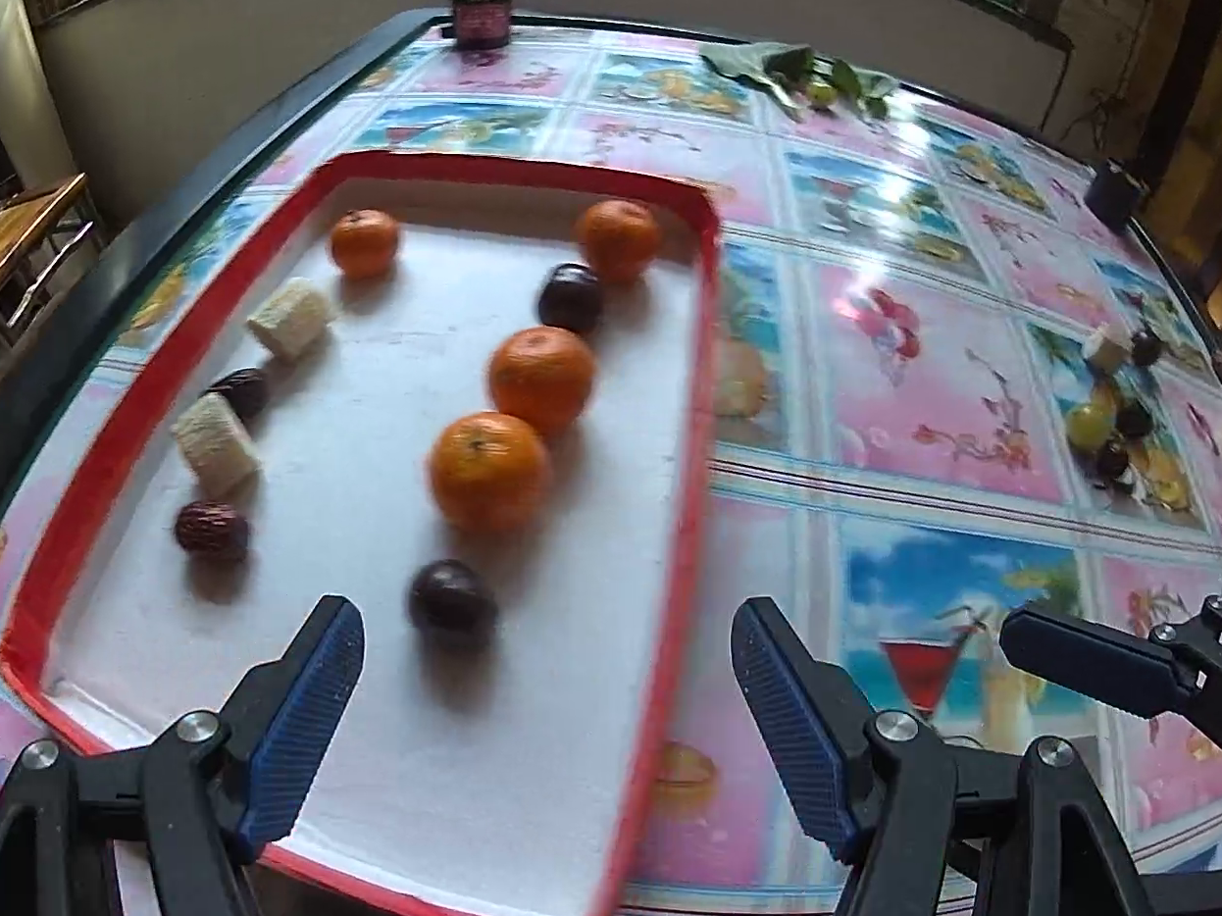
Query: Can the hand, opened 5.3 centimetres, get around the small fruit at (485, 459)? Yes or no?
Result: yes
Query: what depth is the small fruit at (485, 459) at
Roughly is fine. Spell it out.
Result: seventeen centimetres
